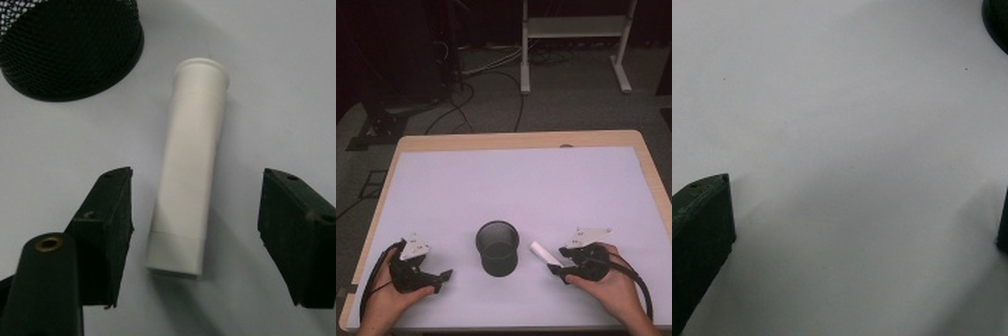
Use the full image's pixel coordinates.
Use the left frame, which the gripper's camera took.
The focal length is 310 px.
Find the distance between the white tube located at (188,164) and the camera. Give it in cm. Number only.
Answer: 11
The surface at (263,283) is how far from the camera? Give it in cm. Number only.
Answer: 11
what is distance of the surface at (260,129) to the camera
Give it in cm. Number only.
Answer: 14
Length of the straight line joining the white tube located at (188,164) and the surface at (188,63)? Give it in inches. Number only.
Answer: 2
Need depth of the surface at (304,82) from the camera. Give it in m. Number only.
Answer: 0.16
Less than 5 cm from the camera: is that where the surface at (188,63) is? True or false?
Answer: false
